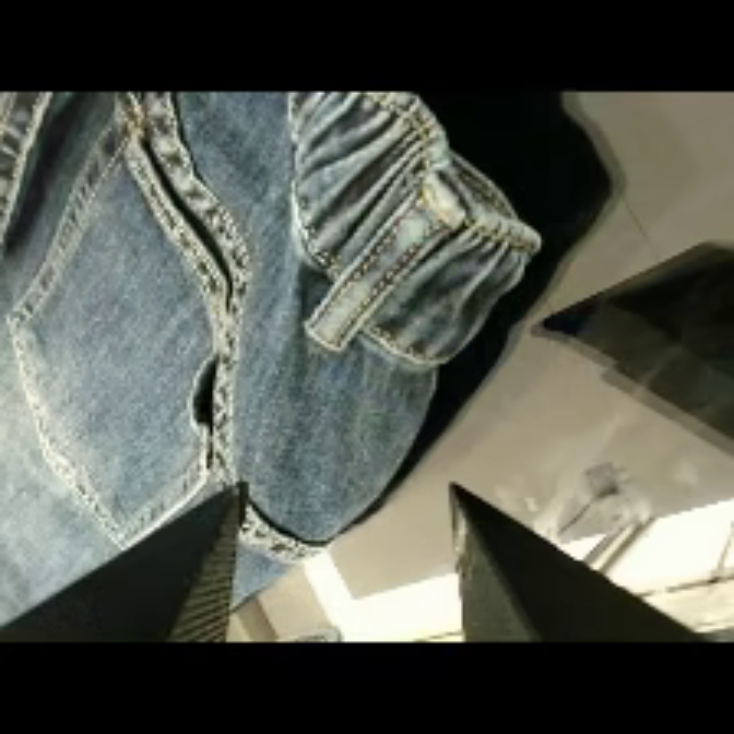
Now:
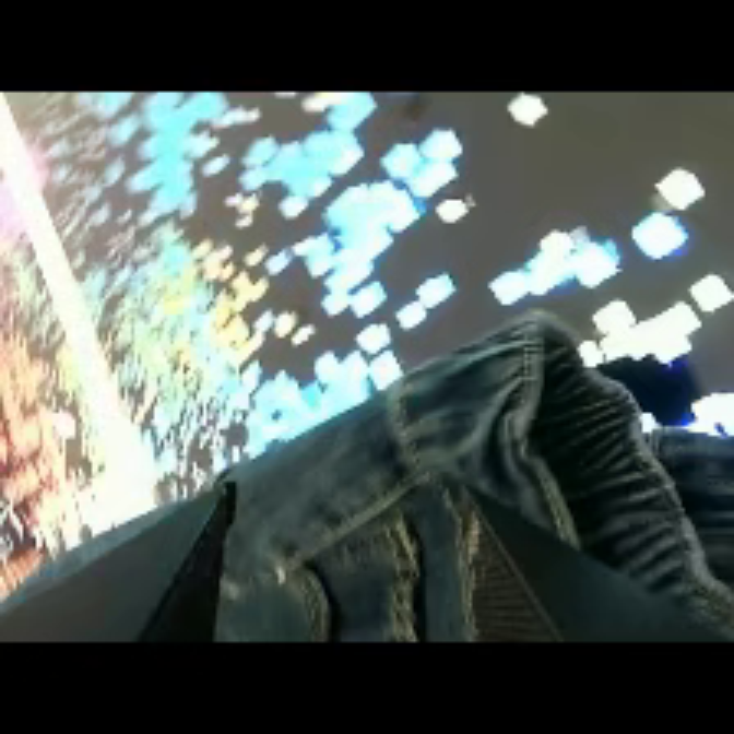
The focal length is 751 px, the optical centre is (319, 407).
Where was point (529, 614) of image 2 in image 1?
on the gripper
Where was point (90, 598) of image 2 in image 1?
on the gripper
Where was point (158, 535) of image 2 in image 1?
on the gripper
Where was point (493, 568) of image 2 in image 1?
on the gripper
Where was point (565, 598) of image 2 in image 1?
on the gripper
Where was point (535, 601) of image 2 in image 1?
on the gripper
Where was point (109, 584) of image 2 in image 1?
on the gripper
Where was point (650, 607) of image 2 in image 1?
on the gripper
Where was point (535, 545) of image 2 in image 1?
on the gripper
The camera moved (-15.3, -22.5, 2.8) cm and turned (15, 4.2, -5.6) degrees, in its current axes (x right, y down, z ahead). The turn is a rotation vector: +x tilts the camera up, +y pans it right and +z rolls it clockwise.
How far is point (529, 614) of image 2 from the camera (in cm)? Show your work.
Same point in image 1: it moves with the camera, so can't triangulate
Depth ≈ 12.5 cm
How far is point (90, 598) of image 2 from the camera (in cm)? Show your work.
Same point in image 1: it moves with the camera, so can't triangulate
Depth ≈ 11.1 cm
